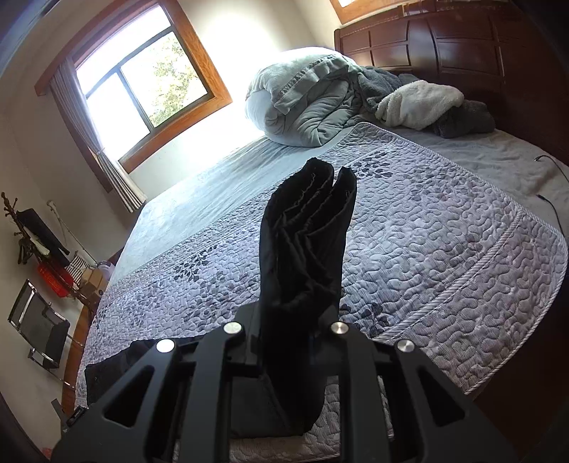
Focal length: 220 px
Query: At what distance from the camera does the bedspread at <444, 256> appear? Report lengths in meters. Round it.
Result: 0.30 m
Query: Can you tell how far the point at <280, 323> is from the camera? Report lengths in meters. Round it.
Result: 0.08 m
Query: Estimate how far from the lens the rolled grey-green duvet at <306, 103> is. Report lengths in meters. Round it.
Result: 0.86 m
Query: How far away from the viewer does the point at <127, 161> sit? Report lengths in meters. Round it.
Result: 1.74 m
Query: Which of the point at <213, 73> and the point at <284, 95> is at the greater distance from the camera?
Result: the point at <213, 73>
